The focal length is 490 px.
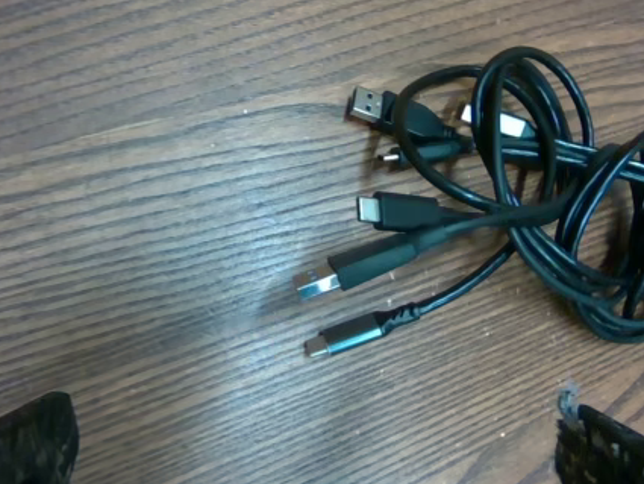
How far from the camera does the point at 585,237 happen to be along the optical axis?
0.231m

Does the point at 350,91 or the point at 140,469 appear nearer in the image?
the point at 140,469

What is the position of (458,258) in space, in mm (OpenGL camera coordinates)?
(58, -7, -210)

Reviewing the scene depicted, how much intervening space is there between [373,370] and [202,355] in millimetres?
66

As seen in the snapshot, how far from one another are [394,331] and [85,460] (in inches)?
4.68

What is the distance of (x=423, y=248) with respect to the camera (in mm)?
151

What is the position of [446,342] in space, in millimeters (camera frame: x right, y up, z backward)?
(51, -41, -202)

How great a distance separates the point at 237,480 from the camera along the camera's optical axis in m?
0.172

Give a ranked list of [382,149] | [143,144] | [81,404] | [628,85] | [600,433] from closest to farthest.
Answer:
[600,433]
[81,404]
[143,144]
[382,149]
[628,85]

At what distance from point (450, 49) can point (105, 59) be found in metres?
0.149

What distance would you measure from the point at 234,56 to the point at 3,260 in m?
0.113

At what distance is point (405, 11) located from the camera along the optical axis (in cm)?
22.6

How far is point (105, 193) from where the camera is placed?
6.98 inches

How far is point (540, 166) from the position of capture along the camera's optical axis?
23.0 centimetres

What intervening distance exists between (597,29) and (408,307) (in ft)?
0.627

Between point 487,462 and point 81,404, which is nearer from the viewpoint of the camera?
point 81,404

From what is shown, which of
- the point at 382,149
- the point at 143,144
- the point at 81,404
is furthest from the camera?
the point at 382,149

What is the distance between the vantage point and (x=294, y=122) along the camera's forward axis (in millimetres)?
202

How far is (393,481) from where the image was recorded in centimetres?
18.6

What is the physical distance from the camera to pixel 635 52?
26.1 centimetres

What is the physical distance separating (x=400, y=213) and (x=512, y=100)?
118mm

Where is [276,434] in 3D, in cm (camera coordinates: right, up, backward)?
(-1.7, -7.0, -17.8)
